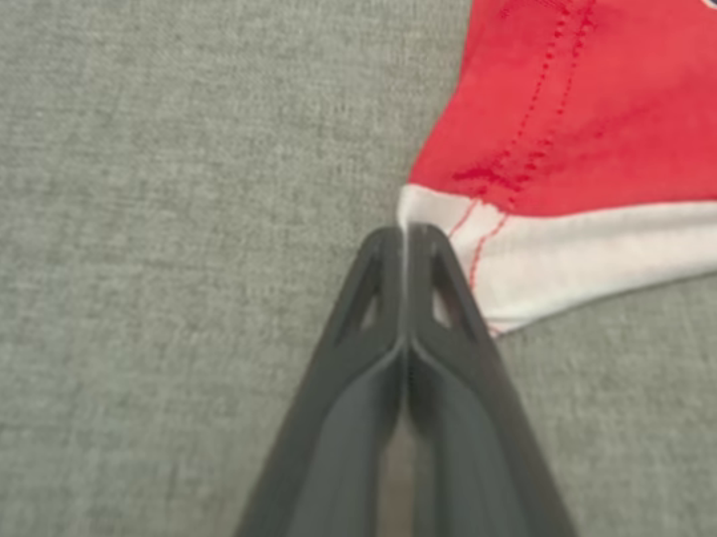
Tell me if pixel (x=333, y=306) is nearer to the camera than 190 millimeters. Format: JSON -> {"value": true}
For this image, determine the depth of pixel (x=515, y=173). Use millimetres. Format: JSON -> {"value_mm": 105}
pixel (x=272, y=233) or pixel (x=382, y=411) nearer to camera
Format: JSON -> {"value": "pixel (x=382, y=411)"}
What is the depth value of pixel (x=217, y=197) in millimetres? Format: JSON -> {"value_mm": 102}
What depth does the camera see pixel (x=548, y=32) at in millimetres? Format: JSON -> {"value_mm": 120}
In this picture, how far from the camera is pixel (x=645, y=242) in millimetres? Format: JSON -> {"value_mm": 101}
